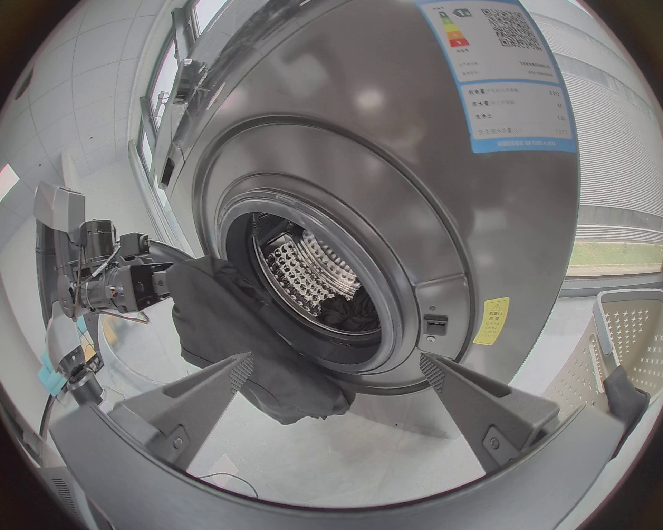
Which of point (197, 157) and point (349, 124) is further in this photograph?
point (197, 157)

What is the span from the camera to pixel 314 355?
32.9 centimetres

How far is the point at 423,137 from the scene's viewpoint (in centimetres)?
7.6

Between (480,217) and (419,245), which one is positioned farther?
(419,245)

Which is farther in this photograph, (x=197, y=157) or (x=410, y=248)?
(x=197, y=157)

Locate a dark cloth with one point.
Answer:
[624,400]

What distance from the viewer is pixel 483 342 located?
118 mm

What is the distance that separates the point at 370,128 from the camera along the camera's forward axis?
86 millimetres

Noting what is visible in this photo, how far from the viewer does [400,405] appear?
26.2cm

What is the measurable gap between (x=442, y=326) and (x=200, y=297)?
25.1 cm

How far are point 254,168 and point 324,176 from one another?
0.080m

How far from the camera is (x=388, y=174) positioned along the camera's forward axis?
0.323 feet

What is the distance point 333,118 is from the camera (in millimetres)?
92

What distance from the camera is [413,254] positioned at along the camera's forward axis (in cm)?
12.4

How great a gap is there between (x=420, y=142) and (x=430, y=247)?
0.219 ft

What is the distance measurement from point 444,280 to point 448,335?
0.205 ft

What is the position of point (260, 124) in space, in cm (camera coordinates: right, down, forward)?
(-5.8, -11.3, 11.6)

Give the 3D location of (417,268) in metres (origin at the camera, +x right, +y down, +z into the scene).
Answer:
(0.065, 0.004, 0.129)
